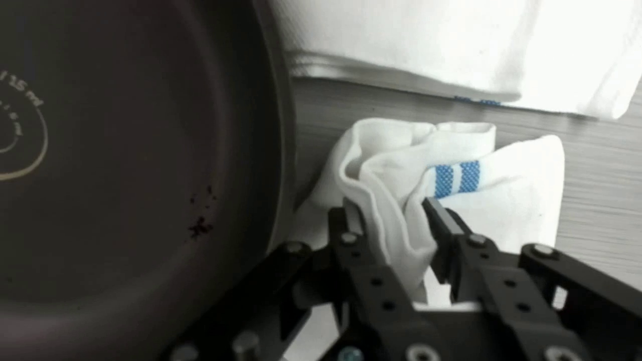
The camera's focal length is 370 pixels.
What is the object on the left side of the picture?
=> It is a dark pan with some small dark specks in it.
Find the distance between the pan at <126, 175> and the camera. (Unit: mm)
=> 204 mm
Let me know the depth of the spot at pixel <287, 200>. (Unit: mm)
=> 168 mm
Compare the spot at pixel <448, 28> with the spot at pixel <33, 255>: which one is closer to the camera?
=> the spot at pixel <448, 28>
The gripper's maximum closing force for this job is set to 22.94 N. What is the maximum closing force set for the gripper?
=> 22.94 N
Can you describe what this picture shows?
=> A black gripper is holding a white cloth with blue stripes next to a dark pan, with more white cloth lying on a grey surface behind.
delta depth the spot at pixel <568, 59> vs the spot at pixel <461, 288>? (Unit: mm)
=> 67 mm
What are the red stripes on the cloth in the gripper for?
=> The stripes on that cloth are blue, not red, and the picture doesn't show what they are for.
